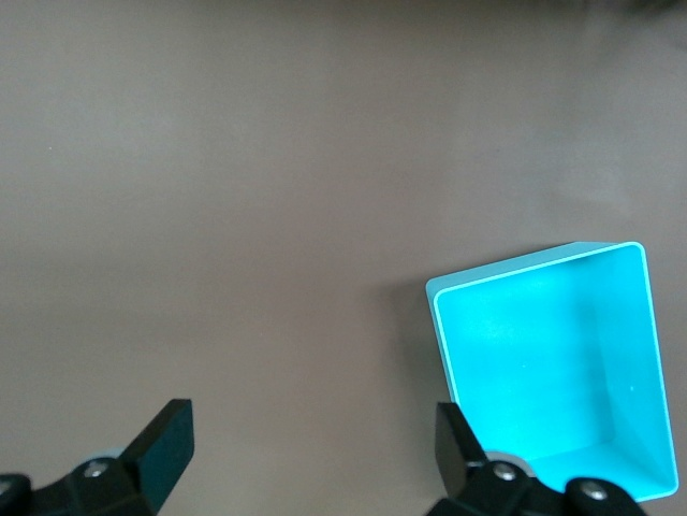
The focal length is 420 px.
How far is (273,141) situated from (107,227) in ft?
0.815

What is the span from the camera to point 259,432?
0.595 m

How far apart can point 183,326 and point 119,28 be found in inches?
15.26

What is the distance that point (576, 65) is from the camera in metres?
0.526

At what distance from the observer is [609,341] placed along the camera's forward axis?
558mm

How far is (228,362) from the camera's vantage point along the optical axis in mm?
578

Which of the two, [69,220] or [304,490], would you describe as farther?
[304,490]

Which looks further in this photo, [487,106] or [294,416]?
[294,416]

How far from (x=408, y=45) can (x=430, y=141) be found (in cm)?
12.1

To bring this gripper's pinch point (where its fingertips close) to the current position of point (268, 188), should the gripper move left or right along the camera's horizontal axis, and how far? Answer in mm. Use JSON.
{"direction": "left", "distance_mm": 90}

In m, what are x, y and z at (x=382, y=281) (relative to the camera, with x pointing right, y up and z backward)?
(0.049, -0.028, -0.564)

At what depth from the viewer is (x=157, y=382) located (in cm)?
58.1

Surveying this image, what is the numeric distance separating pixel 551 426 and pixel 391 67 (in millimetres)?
544

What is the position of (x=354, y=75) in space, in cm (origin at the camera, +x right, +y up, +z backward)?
(1.1, 23.3, -52.4)

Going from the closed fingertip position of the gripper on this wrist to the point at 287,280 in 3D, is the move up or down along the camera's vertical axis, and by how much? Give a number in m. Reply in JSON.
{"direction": "up", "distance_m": 0.033}

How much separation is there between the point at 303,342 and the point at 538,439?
36.9 centimetres

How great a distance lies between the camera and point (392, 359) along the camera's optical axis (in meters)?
0.581

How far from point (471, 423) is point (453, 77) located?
0.472 meters

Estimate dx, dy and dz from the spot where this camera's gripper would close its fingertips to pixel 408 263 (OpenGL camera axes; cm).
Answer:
(9.4, 5.5, -39.7)

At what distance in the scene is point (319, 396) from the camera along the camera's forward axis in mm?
587

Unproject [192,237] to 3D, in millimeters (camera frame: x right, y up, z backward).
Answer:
(-204, 31, -551)

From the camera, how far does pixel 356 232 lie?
0.554 meters

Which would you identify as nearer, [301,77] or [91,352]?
[301,77]

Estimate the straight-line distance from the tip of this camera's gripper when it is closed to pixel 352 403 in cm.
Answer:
45.0

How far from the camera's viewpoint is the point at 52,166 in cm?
53.5
